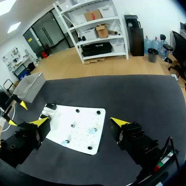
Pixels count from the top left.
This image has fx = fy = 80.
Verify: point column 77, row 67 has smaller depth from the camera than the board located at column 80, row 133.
Nope.
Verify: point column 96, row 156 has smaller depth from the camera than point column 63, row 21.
Yep.
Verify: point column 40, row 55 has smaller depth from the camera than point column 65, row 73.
Nope.
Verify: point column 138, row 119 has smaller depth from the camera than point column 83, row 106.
Yep.
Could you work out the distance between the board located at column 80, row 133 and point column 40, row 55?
5.131 metres.
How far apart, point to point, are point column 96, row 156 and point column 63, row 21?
2.085 metres.
